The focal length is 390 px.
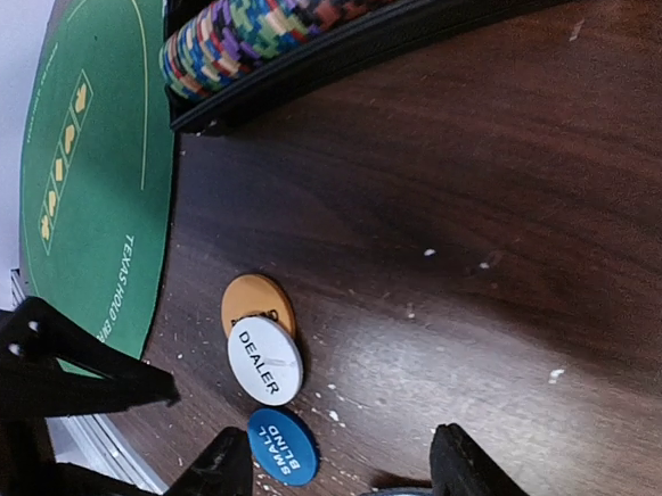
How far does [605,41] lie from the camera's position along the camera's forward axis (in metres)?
0.097

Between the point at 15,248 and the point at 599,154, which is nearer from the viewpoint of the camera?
the point at 599,154

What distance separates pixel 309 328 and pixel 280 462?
86 mm

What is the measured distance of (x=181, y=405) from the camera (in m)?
0.245

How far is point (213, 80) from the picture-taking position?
156 mm

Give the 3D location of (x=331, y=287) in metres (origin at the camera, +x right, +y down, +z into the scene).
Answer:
(0.000, 0.017, 0.168)

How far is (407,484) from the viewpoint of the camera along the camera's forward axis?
15.4 cm

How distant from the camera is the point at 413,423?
151 millimetres

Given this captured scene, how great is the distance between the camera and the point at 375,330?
0.157 metres

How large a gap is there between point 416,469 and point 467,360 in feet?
0.196

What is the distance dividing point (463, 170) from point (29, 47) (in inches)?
28.93

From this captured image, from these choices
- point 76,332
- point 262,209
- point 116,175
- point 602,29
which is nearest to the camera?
point 602,29

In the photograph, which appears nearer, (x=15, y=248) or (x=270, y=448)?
(x=270, y=448)

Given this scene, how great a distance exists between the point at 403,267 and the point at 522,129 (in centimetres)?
6.9

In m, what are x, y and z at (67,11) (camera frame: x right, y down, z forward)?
(-0.347, -0.307, 0.360)

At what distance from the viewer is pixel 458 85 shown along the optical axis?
0.130 metres

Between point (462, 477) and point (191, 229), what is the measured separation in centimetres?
19.4

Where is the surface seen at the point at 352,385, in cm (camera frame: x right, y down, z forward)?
(1.0, 6.1, 16.6)

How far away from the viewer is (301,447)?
0.182 metres

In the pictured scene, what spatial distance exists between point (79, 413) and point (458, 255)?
153 mm

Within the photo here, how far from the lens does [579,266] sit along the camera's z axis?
112 millimetres

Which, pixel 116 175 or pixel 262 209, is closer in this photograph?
pixel 262 209

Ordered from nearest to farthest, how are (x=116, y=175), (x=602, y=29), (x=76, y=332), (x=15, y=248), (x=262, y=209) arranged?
(x=602, y=29) < (x=76, y=332) < (x=262, y=209) < (x=116, y=175) < (x=15, y=248)
